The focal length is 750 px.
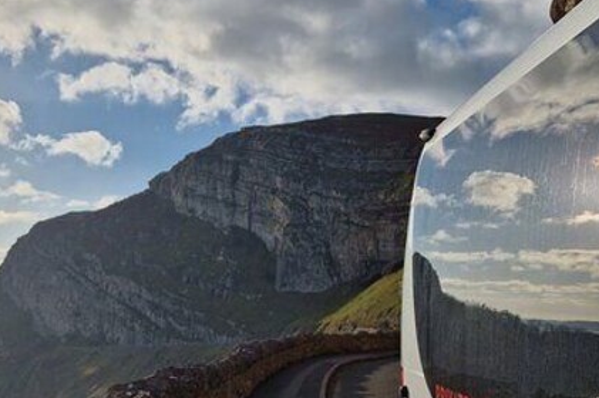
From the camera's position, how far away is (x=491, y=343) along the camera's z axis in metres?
3.73

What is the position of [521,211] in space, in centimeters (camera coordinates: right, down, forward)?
(102, 6, 347)

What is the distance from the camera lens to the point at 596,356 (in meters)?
2.76

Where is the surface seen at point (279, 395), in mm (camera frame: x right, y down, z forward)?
(-571, 5660, 21099)

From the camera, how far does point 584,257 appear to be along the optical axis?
292 cm

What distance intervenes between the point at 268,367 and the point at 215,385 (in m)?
10.5

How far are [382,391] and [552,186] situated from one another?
1987 cm

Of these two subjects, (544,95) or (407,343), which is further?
(407,343)

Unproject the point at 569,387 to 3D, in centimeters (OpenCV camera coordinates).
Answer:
(108, 75, 293)

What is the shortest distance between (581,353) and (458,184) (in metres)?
1.71

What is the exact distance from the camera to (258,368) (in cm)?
2279

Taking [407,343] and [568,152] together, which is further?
[407,343]

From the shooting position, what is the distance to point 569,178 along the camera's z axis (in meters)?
3.07

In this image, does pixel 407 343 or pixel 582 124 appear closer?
pixel 582 124

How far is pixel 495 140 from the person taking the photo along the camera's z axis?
13.0 feet

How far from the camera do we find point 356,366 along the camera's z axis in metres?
31.9

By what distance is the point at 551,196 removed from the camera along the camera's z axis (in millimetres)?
3195

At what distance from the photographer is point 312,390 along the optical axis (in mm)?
22398

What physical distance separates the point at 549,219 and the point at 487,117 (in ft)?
3.72

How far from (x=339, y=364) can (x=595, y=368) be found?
29852 millimetres

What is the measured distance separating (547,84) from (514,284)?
92 cm
